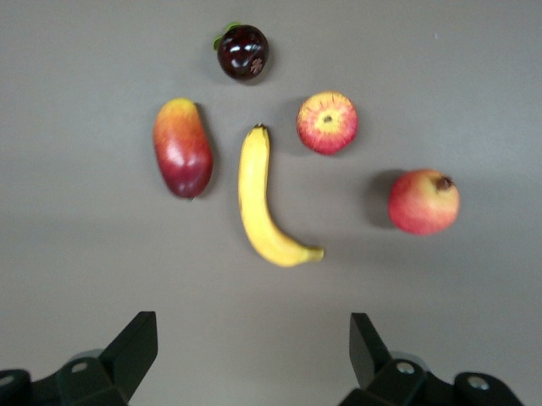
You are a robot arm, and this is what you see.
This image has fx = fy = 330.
Q1. Imagine looking back at the camera from the far side of the scene. Would the apple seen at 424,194 be on your right or left compared to the glossy dark purple fruit seen at 241,48?
A1. left

Q2. If a person described the apple as being to the left of the glossy dark purple fruit seen at 241,48 here, did they make an error?
A2. yes

